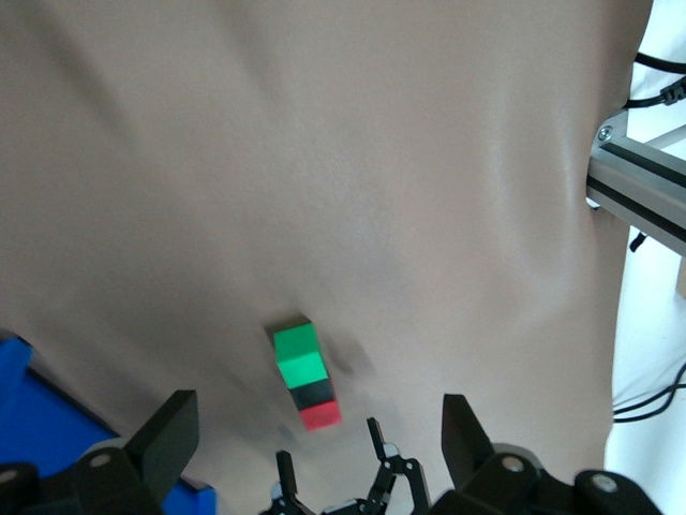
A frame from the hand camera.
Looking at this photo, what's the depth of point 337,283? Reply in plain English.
From where the picture was taken, point 337,283 is about 13.4 in away.
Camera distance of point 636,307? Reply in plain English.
Seen from the camera, point 636,307 lies at a depth of 17.7 in.
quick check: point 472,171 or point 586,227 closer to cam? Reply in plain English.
Between point 472,171 and point 586,227, the one that comes first in depth is point 472,171.
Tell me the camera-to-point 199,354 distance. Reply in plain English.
The distance between the lens and point 199,354 is 13.7 in.
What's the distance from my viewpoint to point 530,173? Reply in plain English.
The estimated depth of point 530,173 from the camera is 12.6 in.
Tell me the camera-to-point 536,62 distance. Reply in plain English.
In camera coordinates, point 536,62 has a depth of 10.7 in.
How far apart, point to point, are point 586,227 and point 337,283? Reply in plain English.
The distance of point 586,227 from point 337,283 is about 8.9 in.
